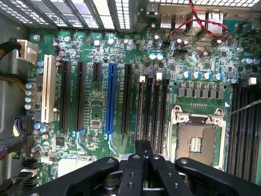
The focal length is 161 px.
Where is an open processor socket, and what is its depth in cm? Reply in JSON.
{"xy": [198, 140], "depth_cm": 21.4}
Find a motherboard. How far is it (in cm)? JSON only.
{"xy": [102, 106], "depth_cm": 21.6}
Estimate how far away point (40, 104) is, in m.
0.216
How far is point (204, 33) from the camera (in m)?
0.191
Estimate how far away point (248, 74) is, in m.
0.208
